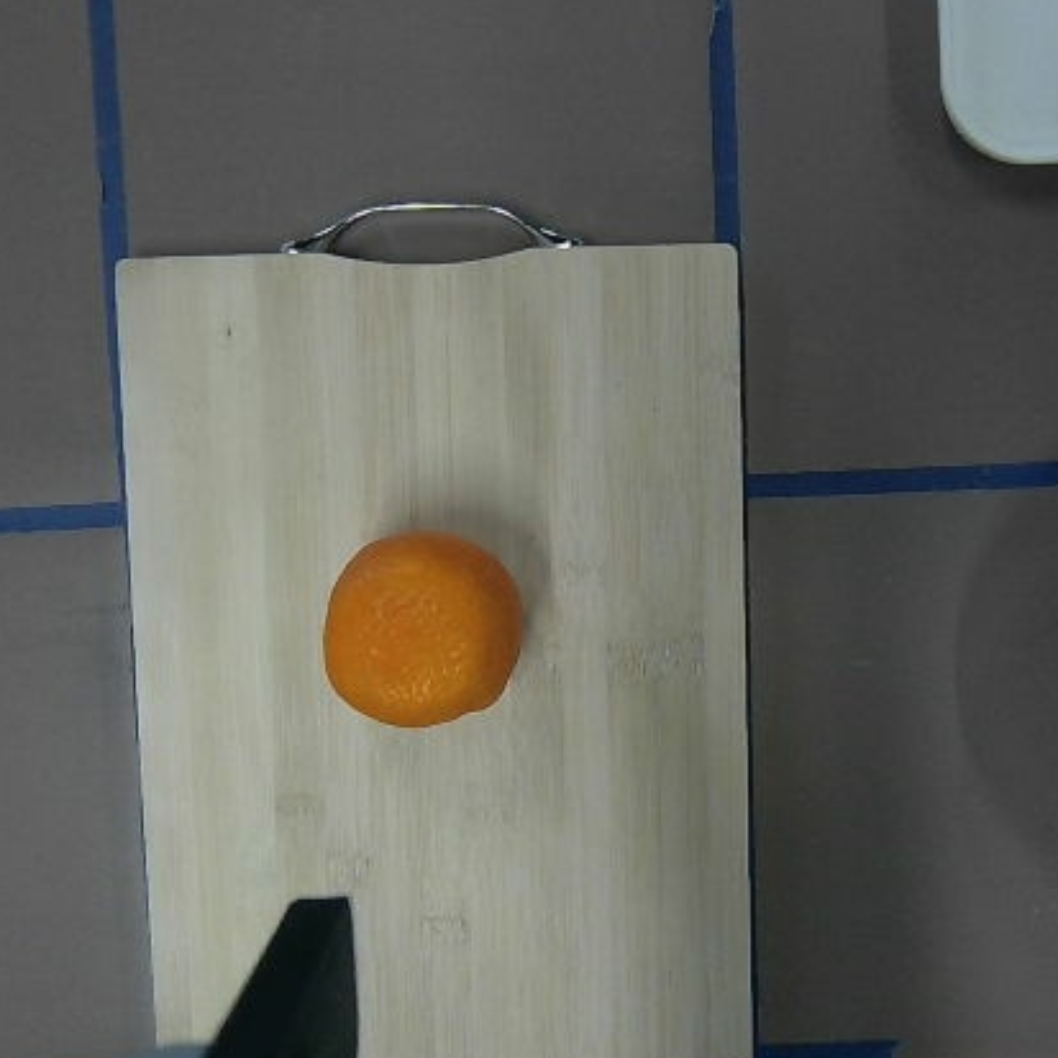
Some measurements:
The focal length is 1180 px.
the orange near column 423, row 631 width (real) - 7.2 centimetres.
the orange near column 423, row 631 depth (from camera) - 41.2 centimetres.
